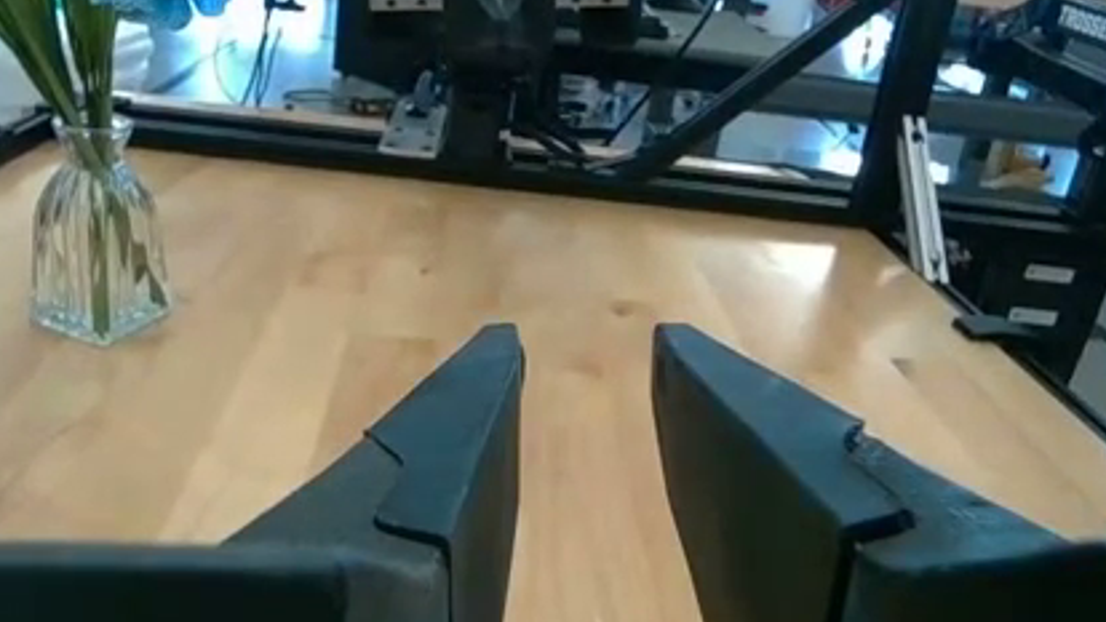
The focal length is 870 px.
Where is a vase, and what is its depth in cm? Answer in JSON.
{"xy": [100, 257], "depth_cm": 45.7}
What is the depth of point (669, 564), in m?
0.352
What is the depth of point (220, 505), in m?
0.349
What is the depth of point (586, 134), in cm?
88.0
